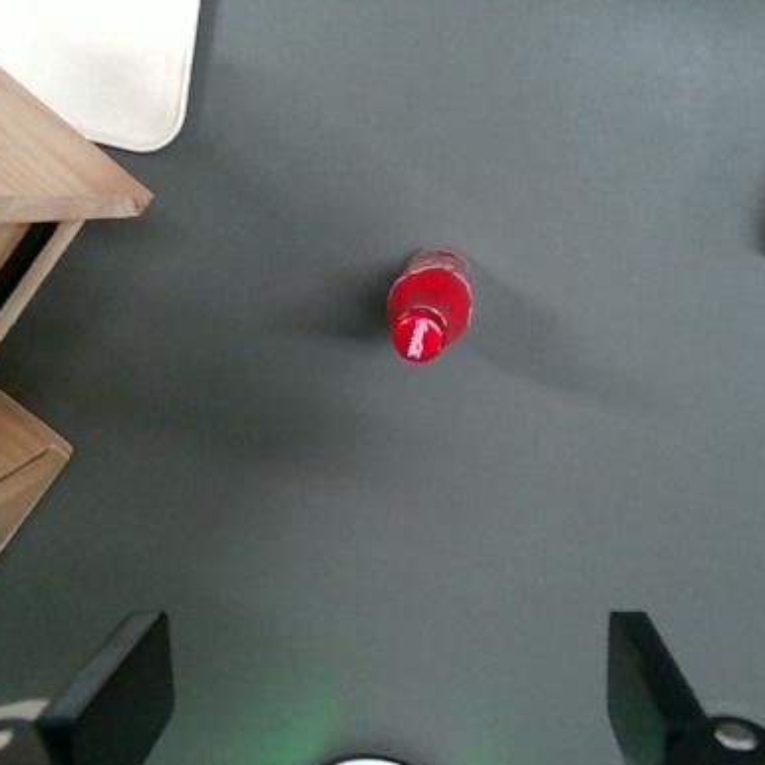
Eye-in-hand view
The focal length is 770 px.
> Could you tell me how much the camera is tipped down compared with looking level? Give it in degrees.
71 degrees.
